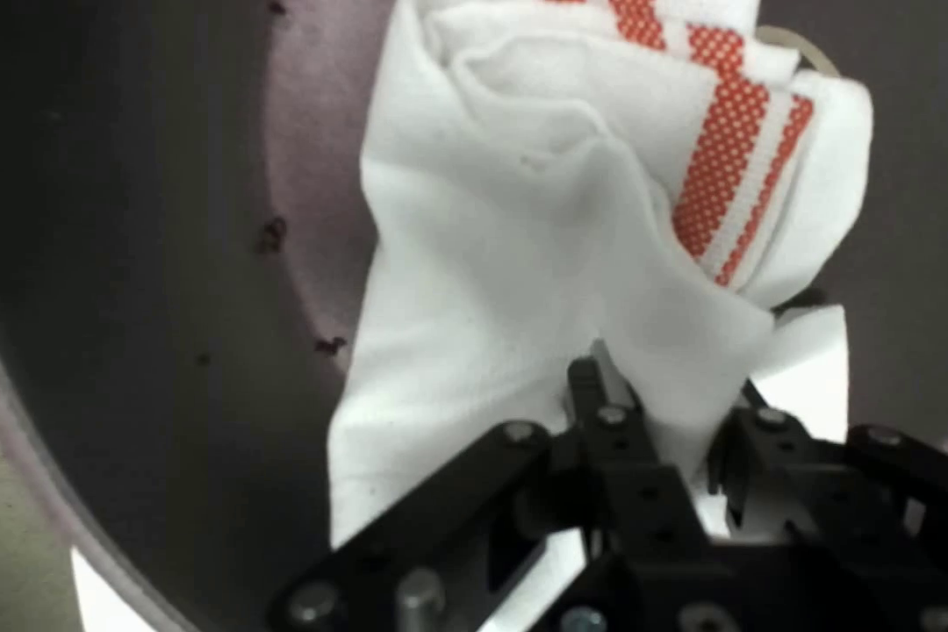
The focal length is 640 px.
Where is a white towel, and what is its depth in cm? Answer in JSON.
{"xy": [614, 169], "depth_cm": 13.9}
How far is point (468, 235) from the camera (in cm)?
14.9
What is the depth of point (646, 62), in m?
0.141
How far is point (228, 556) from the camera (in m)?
0.179
